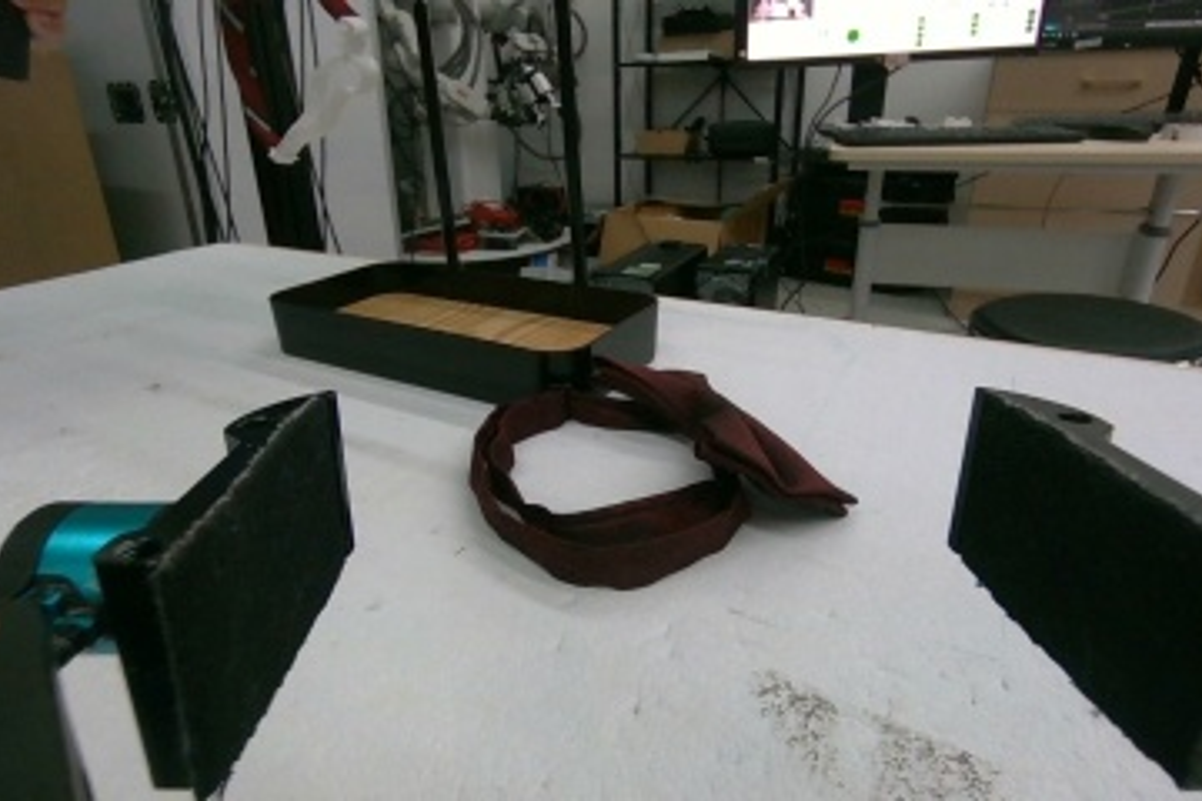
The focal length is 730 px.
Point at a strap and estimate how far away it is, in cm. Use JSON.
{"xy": [616, 545], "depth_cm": 20.4}
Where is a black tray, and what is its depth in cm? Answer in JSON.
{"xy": [452, 362], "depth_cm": 33.0}
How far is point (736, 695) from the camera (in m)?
0.170
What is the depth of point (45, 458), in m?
0.292
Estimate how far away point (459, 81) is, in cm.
273.9
